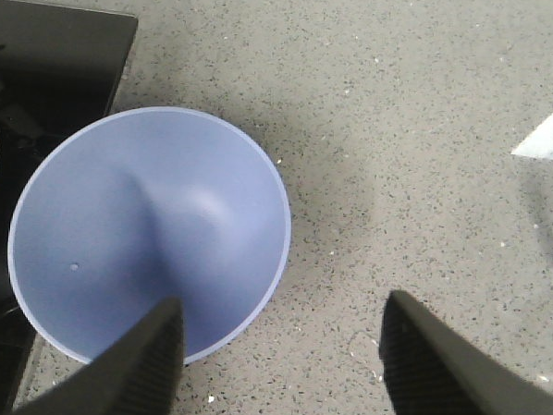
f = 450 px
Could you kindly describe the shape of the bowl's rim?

The bowl's rim is round.

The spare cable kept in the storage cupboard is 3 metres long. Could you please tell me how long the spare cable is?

3 metres

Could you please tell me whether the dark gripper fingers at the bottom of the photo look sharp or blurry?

The dark gripper fingers look blurry and out of focus.

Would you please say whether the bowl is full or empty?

It looks empty.

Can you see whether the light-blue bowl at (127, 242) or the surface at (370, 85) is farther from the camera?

surface at (370, 85)

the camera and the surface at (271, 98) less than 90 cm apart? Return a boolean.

true

